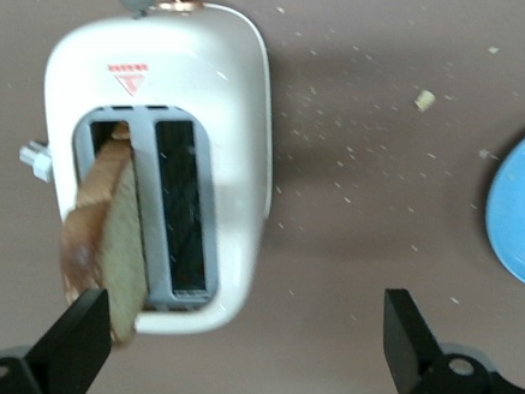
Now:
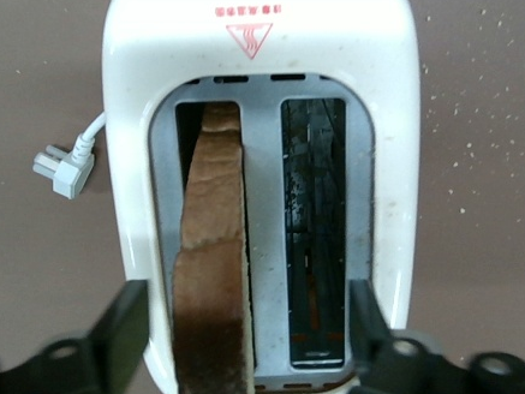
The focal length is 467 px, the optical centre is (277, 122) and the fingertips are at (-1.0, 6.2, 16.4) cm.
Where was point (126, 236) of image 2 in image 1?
[62, 204]
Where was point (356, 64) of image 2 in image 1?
[194, 100]
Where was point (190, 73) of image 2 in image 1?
[96, 104]
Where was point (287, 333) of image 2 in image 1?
[169, 271]
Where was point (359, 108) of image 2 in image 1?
[200, 127]
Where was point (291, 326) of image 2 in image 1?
[171, 267]
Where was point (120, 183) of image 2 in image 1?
[57, 170]
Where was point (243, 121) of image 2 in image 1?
[132, 134]
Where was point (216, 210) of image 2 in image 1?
[97, 185]
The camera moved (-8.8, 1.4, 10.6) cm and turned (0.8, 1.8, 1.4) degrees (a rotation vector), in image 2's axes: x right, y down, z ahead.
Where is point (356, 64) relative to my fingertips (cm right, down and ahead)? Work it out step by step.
Match in image 1: (194, 100)
Lens distortion: small
Corrected for the turn = (194, 100) rotated by (-0.8, -1.8, -1.4) degrees = (178, 109)
Disparity in x = 178 - 356 = -178 px
Pixels from centre = 178 - 277 = -99 px
Depth = (focal length × move right - pixels from centre × move ahead) / disparity = (467 × (-8.8) - (-99) × 10.6) / (-178) = (-4109.6 - (-1049.4)) / (-178) = -3060.2 / (-178) = 17.2 cm
Right of the camera = (x - centre x) × depth / focal length = (356 - 277) × 17.2 / 467 = 2.9 cm
Down from the camera = (y - centre y) × depth / focal length = (64 - 122) × 17.2 / 467 = -2.1 cm
Offset = (right, down, depth) - fingertips = (2.9, -2.1, 17.2) - (-1.0, 6.2, 16.4) = (3.9, -8.3, 0.8) cm
Between the fingers? no
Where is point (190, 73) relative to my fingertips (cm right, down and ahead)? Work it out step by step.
Match in image 1: (96, 104)
Lens distortion: small
Corrected for the turn = (96, 104) rotated by (-0.8, -1.8, -1.4) degrees = (79, 115)
Disparity in x = 79 - 190 = -111 px
Pixels from centre = 79 - 277 = -198 px
Depth = (focal length × move right - pixels from centre × move ahead) / disparity = (467 × (-8.8) - (-198) × 10.6) / (-111) = (-4109.6 - (-2098.8)) / (-111) = -2010.8 / (-111) = 18.1 cm
Right of the camera = (x - centre x) × depth / focal length = (190 - 277) × 18.1 / 467 = -3.4 cm
Down from the camera = (y - centre y) × depth / focal length = (73 - 122) × 18.1 / 467 = -1.9 cm
Offset = (right, down, depth) - fingertips = (-3.4, -1.9, 18.1) - (-1.0, 6.2, 16.4) = (-2.4, -8.1, 1.7) cm
Between the fingers? no
